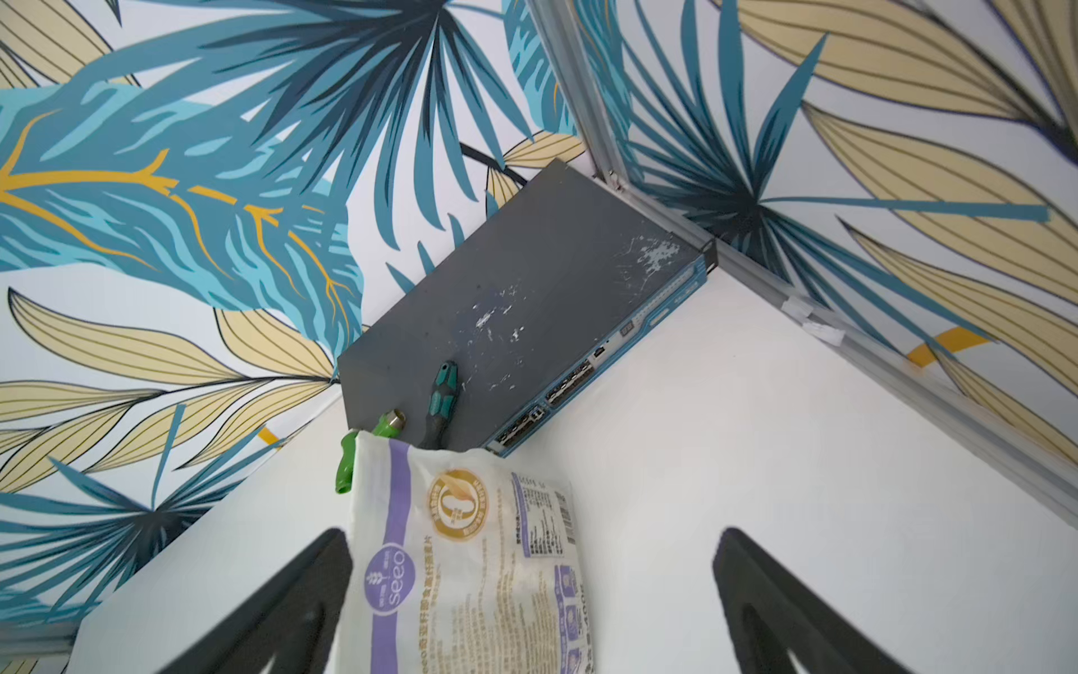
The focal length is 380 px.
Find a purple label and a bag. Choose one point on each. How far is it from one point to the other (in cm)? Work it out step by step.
Purple label: pixel (391, 569), depth: about 20.7 cm
Bag: pixel (466, 563), depth: about 23.6 cm
Offset in the image plane: about 3.9 cm
Depth offset = 23.6 - 20.7 = 2.9 cm
Total distance = sqrt(offset in the image plane^2 + depth offset^2) = sqrt(3.9^2 + 2.9^2) = 4.9 cm
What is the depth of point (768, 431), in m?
0.315
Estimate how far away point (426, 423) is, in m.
0.406
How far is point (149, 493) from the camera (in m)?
0.590
